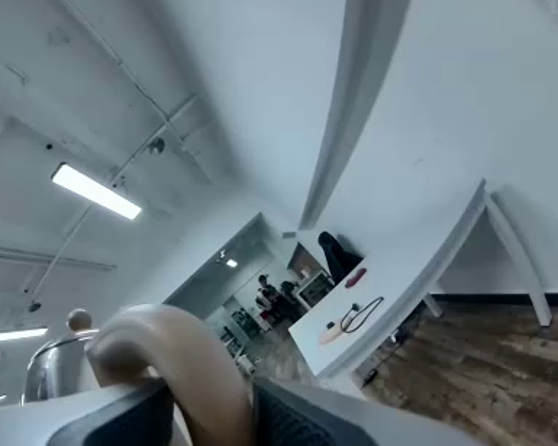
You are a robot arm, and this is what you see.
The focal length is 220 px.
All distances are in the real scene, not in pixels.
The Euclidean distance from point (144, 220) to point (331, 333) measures 3.6 m.
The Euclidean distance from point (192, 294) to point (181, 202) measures 3.4 m.
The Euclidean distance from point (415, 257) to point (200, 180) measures 3.6 m.
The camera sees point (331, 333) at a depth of 0.8 m.
